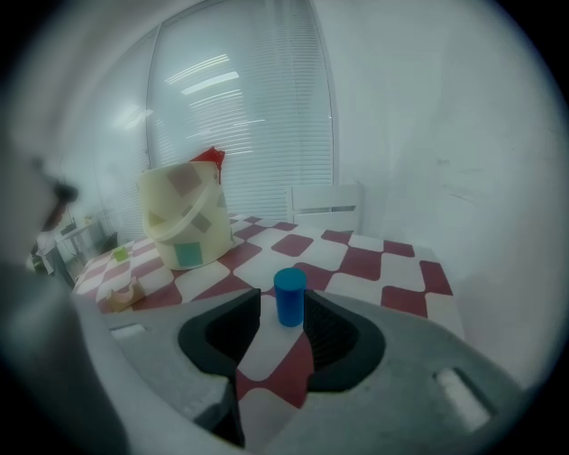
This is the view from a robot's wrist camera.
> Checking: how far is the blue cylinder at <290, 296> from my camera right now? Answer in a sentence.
It's 4.5 in away.
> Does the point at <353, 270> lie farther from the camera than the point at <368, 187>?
No
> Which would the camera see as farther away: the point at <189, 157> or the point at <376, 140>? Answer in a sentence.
I'd go with the point at <189, 157>.
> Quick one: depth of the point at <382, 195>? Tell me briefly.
Maybe 23.6 in.
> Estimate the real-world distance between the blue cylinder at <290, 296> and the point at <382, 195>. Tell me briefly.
Straight line: 28.8 in.
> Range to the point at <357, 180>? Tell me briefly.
About 23.4 in.
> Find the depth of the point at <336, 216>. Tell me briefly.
Somewhere near 25.3 in.
